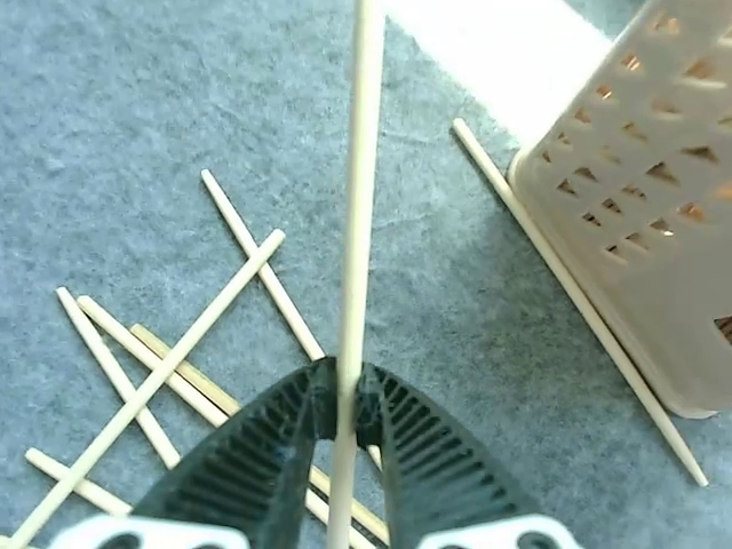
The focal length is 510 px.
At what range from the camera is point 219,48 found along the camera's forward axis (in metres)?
0.244

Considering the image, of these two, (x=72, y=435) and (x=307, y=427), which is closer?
(x=307, y=427)

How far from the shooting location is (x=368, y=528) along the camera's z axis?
0.206 m

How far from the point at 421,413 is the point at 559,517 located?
145 millimetres

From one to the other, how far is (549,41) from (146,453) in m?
0.267

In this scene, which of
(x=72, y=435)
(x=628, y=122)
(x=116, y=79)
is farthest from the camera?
(x=116, y=79)

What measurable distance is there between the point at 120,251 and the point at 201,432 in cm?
8.4

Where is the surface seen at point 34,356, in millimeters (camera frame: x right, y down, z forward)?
(-139, 33, 209)

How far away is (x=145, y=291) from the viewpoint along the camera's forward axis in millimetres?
219

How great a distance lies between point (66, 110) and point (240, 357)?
136 mm

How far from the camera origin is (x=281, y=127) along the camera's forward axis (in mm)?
240

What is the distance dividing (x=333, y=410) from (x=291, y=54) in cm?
18.9

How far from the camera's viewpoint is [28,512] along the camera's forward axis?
0.644 ft

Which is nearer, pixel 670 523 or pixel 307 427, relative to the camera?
pixel 307 427

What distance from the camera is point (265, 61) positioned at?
9.67 inches

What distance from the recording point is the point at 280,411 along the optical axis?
10.8 cm

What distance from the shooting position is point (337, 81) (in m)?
0.248

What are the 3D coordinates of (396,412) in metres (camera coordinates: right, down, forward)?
(0.004, 0.029, 0.108)

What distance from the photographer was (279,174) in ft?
0.771

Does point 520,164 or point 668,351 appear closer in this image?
point 668,351

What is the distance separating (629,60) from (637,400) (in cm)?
14.7

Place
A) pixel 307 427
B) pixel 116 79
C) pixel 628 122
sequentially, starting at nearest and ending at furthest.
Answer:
pixel 307 427
pixel 628 122
pixel 116 79

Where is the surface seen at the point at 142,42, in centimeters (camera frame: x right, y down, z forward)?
(-11.0, -10.8, 24.1)
